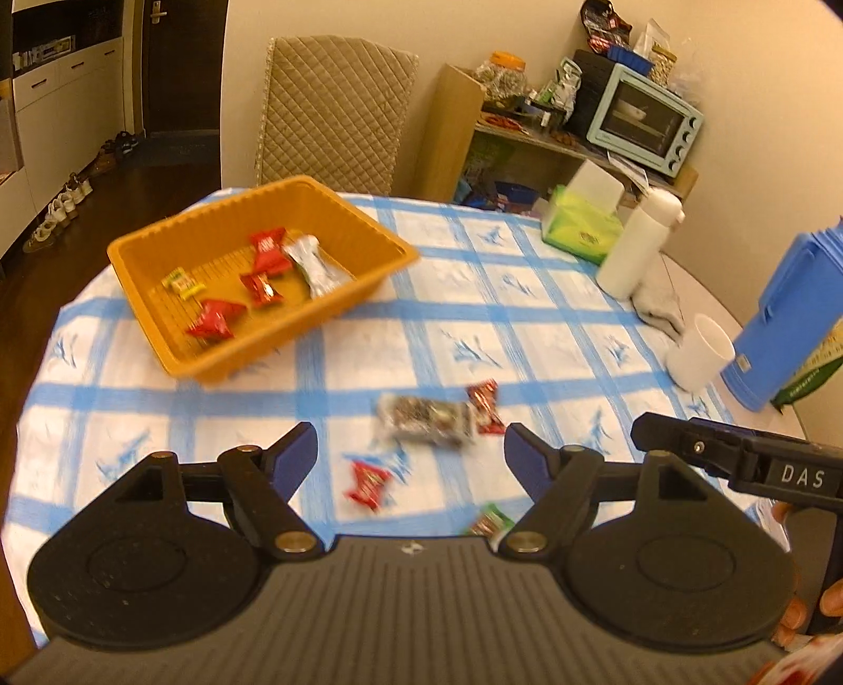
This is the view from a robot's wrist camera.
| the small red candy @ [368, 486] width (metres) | 0.028 |
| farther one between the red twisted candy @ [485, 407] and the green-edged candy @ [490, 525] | red twisted candy |
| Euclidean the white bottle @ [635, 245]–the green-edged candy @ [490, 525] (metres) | 0.451 |
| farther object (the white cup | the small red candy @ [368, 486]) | white cup |
